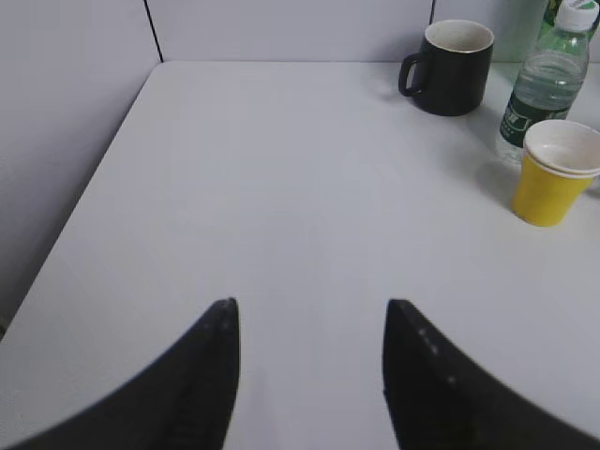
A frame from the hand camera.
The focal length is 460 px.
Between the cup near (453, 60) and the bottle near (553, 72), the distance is 11.7 cm.
